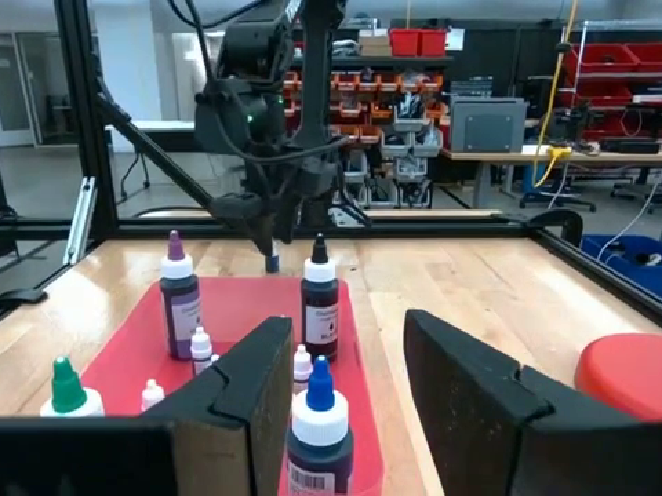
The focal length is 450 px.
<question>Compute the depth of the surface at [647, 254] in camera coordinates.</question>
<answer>2.276 metres.</answer>
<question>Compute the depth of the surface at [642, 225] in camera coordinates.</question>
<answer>2.904 metres.</answer>
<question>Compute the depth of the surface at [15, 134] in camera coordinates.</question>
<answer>4.008 metres.</answer>
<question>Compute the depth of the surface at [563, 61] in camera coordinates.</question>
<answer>2.954 metres.</answer>
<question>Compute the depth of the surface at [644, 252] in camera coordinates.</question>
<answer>2.287 metres.</answer>
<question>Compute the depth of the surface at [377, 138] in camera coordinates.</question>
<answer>2.054 metres.</answer>
